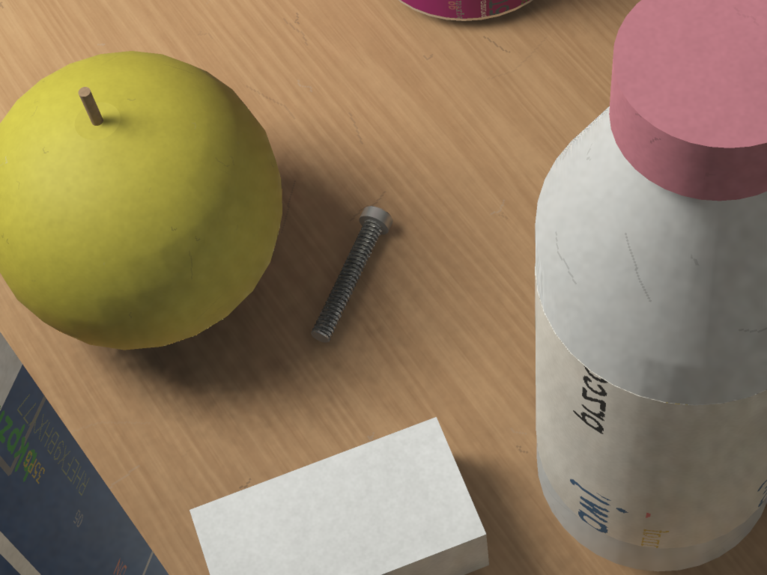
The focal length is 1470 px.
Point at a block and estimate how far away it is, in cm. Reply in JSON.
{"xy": [352, 515], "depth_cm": 30.4}
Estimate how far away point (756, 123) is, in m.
0.195
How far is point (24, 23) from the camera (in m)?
0.404
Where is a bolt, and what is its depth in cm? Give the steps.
Location: (351, 270)
Opposite edges: (316, 338), (381, 208)
Size in pixels = sqrt((381 - 316)^2 + (338 - 208)^2) = 145 px
Actual size ≈ 3.7 cm
Depth = focal length * actual size / size in pixels = 1470 * 3.7 / 145 = 37.5 cm
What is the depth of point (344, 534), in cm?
30.3
